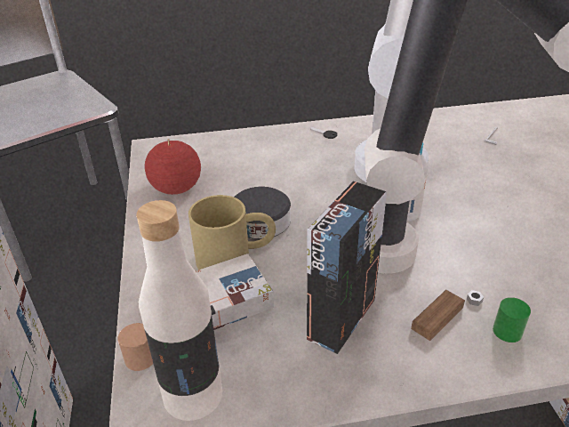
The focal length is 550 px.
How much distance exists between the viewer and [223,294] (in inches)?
24.83

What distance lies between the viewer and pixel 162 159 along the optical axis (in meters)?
0.793

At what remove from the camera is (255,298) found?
0.628 m

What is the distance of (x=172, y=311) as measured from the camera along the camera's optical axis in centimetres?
45.0

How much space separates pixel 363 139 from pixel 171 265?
0.602 meters

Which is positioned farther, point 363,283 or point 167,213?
point 363,283

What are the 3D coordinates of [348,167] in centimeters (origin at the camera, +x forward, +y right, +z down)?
(89.4, 10.3, -7.4)

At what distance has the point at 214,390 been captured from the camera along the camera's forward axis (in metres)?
0.532

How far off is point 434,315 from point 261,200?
281mm

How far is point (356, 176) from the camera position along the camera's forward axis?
34.36 inches

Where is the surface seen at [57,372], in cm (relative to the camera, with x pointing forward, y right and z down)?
(128.5, -52.8, 36.9)

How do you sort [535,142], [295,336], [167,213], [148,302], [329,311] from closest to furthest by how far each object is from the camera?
[167,213], [148,302], [329,311], [295,336], [535,142]

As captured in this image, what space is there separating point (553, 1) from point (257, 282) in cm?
42.2

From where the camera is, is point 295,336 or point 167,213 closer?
point 167,213

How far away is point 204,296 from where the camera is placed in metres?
0.471

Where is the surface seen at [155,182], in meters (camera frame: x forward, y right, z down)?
(0.807, -0.189, -0.045)

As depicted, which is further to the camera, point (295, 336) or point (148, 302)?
point (295, 336)

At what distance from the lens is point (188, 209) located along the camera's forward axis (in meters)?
0.812

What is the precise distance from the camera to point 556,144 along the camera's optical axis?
0.939 metres

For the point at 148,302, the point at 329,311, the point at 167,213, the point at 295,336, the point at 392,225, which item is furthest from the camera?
the point at 392,225

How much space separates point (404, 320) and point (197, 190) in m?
0.381

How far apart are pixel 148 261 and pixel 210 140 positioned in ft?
1.853

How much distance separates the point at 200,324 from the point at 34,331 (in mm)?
844
